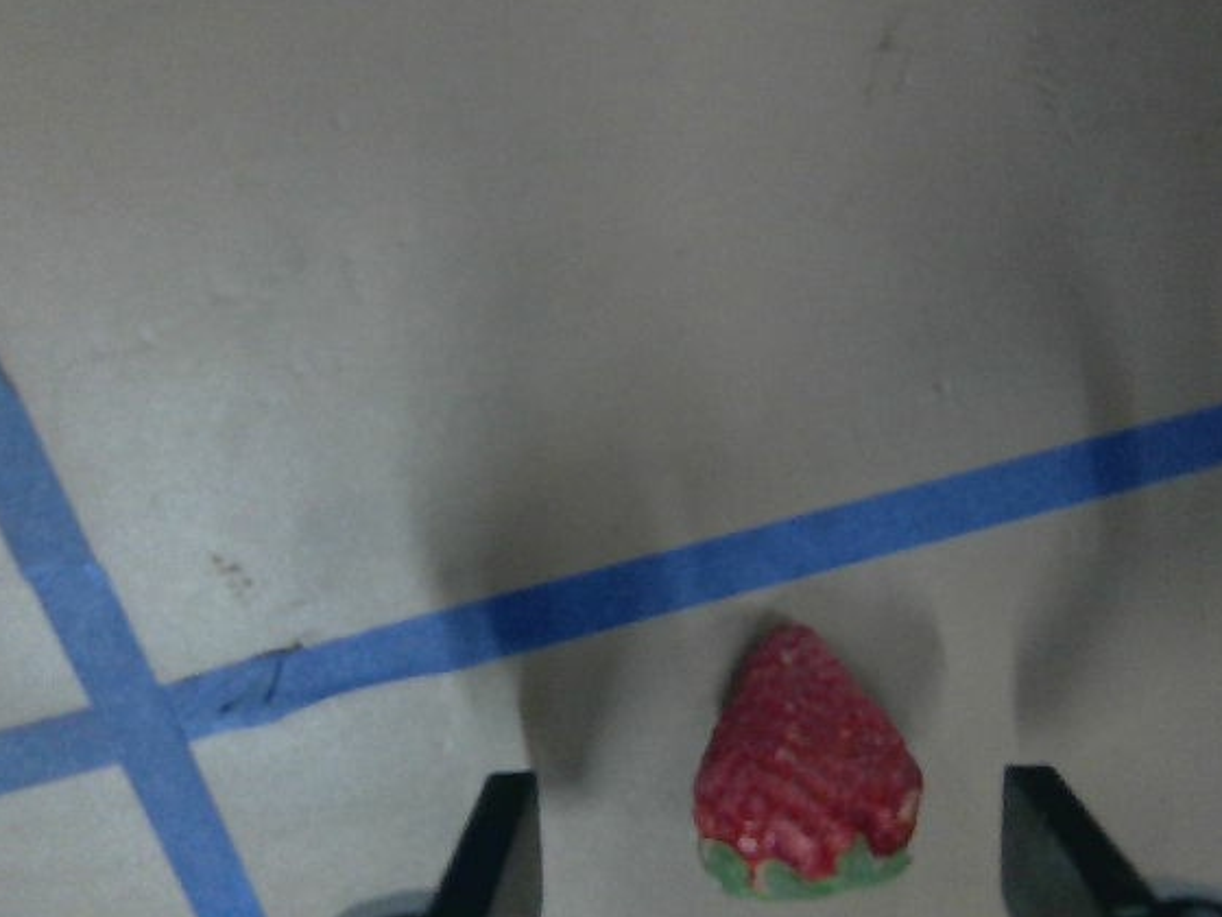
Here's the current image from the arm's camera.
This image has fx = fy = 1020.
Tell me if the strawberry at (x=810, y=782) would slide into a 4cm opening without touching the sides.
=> yep
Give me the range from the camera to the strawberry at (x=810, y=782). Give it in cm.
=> 13.4cm
